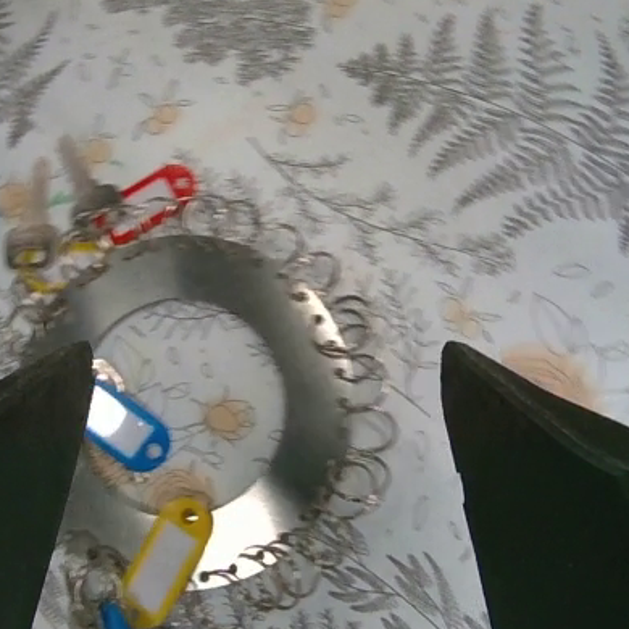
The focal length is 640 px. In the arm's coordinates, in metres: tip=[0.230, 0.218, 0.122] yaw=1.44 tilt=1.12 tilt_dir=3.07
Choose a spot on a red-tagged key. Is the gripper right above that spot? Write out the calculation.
Red-tagged key: at (170, 181)
Spot straight below the gripper: (303, 388)
Offset right in the image ≈ -0.057 m
Offset up in the image ≈ 0.089 m
Image right, in the arm's axes = (cos(yaw), sin(yaw)) = (cos(1.44), sin(1.44)) = (0.130, 0.991)
Image up, in the arm's axes = (-sin(yaw), cos(yaw)) = (-0.991, 0.130)
Move = offset right × image right + offset up × image up = -0.057 × (0.130, 0.991) + 0.089 × (-0.991, 0.130) = (-0.096, -0.045) m
New position = tip + move = (0.230, 0.218) + (-0.096, -0.045) = (0.134, 0.173) m
Distance to move = √((-0.096)² + (-0.045)²) = 0.106 m
Lined up (within 0.02 m)? 0.106 ≥ 0.02, so no
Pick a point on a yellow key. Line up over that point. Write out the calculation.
Yellow key: at (160, 571)
Spot straight below the gripper: (303, 388)
Offset right in the image ≈ -0.057 m
Offset up in the image ≈ -0.071 m
Image right, in the arm's axes = (cos(yaw), sin(yaw)) = (cos(1.44), sin(1.44)) = (0.130, 0.991)
Image up, in the arm's axes = (-sin(yaw), cos(yaw)) = (-0.991, 0.130)
Move = offset right × image right + offset up × image up = -0.057 × (0.130, 0.991) + (-0.071) × (-0.991, 0.130) = (0.063, -0.066) m
New position = tip + move = (0.230, 0.218) + (0.063, -0.066) = (0.293, 0.152) m
Distance to move = √(0.063² + (-0.066)²) = 0.091 m
Lined up before the move (within 0.02 m)? 0.091 ≥ 0.02, so no
